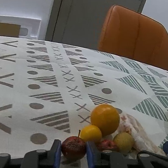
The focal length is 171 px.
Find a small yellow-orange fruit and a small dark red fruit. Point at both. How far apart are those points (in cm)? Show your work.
Small yellow-orange fruit: at (91, 133), depth ≈ 18.8 cm
Small dark red fruit: at (73, 147), depth ≈ 14.6 cm
Difference in the image plane ≈ 2.0 cm
Depth difference = 18.8 - 14.6 = 4.2 cm
Straight-line distance = sqrt(difference in the image plane^2 + depth difference^2) = sqrt(2.0^2 + 4.2^2) = 4.7 cm
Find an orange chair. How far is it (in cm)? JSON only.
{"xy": [136, 38], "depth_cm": 75.5}
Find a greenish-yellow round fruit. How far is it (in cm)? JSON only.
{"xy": [123, 140], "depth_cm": 19.1}
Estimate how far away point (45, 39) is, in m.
1.585
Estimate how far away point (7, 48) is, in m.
0.350
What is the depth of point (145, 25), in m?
0.742
